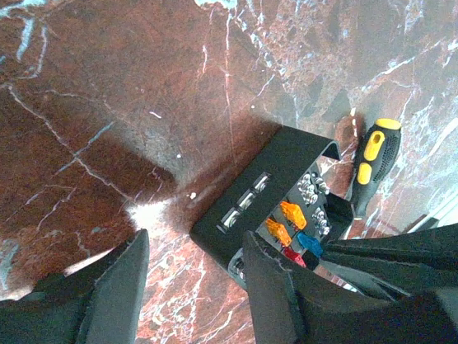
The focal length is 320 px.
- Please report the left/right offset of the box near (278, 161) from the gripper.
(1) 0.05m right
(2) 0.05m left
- 1
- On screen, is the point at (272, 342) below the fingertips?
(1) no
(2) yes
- 2
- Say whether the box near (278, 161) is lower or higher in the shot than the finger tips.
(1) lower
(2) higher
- 2
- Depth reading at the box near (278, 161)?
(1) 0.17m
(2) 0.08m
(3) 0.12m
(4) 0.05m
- 1
